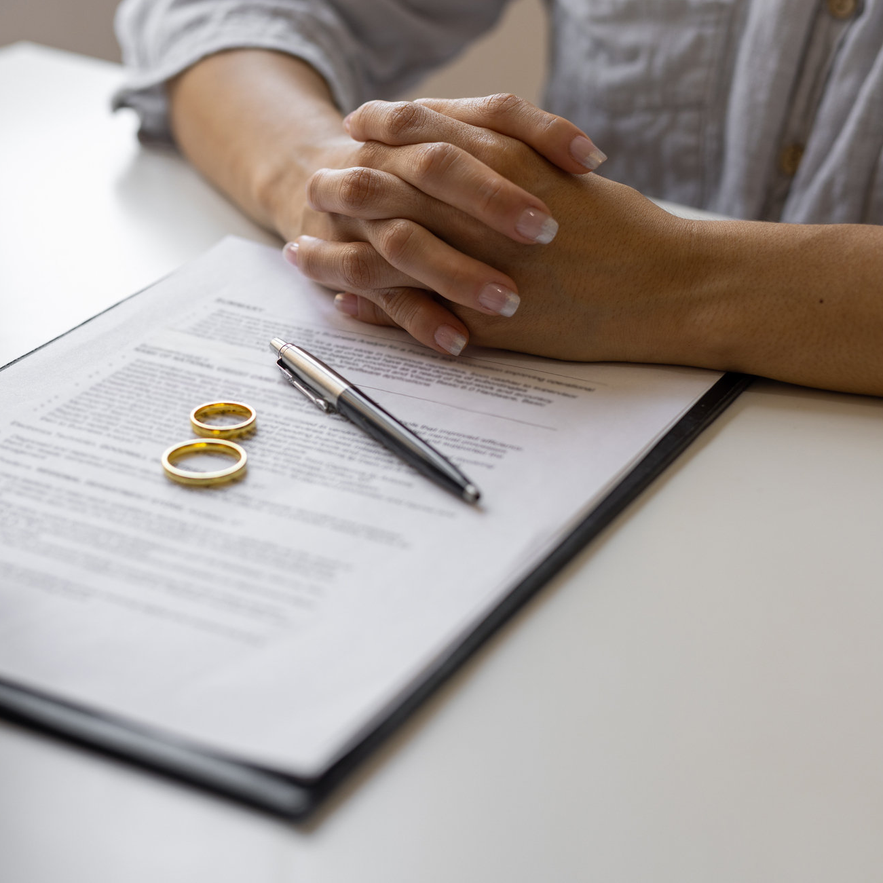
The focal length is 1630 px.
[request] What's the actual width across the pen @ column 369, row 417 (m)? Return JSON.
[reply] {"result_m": 0.012}
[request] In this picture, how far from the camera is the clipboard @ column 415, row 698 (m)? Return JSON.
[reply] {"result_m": 0.555}
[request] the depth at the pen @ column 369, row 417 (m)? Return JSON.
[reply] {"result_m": 0.687}
